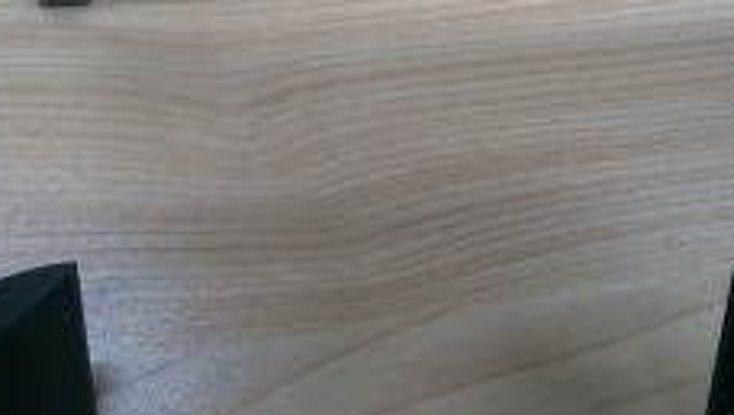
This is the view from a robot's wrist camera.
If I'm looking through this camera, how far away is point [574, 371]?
15.4 centimeters

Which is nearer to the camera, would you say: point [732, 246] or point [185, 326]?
point [185, 326]

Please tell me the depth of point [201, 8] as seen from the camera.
18.8 centimeters

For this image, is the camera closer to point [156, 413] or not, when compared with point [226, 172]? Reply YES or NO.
YES

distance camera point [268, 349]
14.2 centimeters

